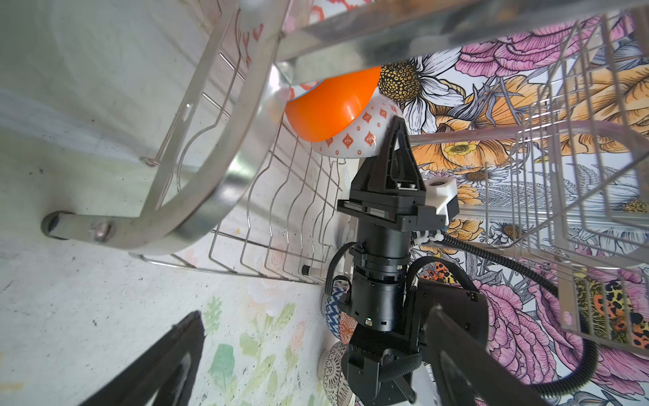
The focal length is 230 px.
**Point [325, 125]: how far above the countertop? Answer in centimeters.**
10.3 centimetres

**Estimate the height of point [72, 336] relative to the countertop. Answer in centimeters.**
0.0 centimetres

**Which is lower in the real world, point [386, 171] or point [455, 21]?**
Point [386, 171]

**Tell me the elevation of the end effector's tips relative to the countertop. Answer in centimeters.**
15.9 centimetres

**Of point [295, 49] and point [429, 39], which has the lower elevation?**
Point [295, 49]

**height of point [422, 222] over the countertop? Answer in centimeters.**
18.9 centimetres

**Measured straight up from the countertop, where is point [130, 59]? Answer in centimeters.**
0.0 centimetres

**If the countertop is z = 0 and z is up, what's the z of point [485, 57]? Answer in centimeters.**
25.9 centimetres

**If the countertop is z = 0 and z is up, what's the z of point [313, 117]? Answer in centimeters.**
9.3 centimetres

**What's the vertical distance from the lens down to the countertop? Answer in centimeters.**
20.2 centimetres

